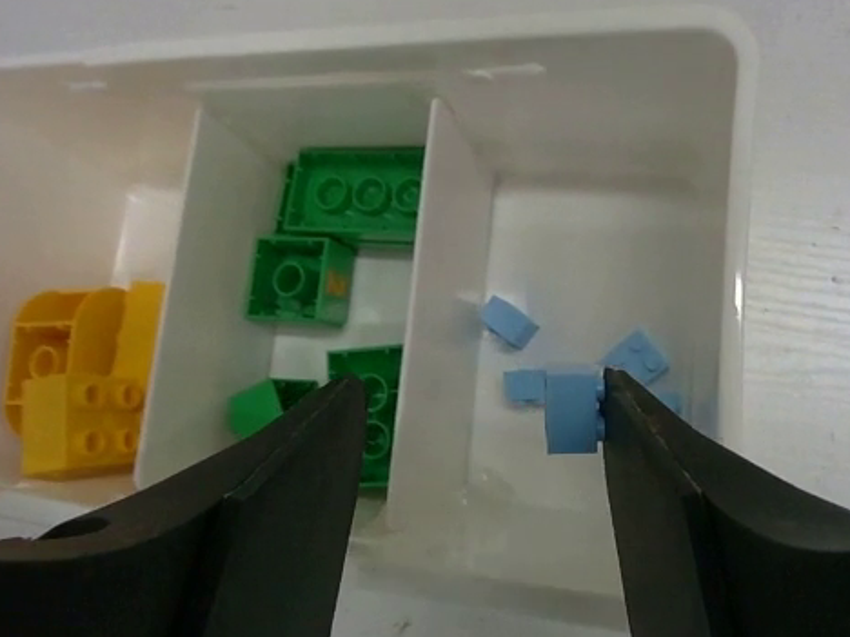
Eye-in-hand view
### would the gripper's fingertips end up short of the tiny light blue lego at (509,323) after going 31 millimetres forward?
Yes.

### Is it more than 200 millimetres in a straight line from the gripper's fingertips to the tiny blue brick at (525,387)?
No.

